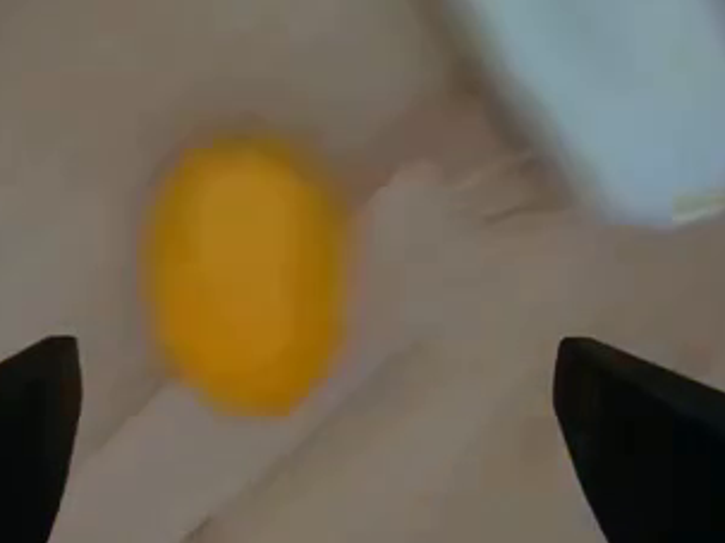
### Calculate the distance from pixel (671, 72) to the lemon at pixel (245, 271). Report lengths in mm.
Just about 121 millimetres.

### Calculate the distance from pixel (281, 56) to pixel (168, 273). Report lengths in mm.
Just about 73 millimetres.

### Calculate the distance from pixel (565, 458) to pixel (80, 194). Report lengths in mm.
Just about 201 millimetres.

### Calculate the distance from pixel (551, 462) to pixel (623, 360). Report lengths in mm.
Just about 212 millimetres.

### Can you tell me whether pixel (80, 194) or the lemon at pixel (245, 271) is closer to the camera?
It looks like the lemon at pixel (245, 271) is nearer.

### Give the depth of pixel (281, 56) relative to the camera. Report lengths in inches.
8.6 inches, roughly.

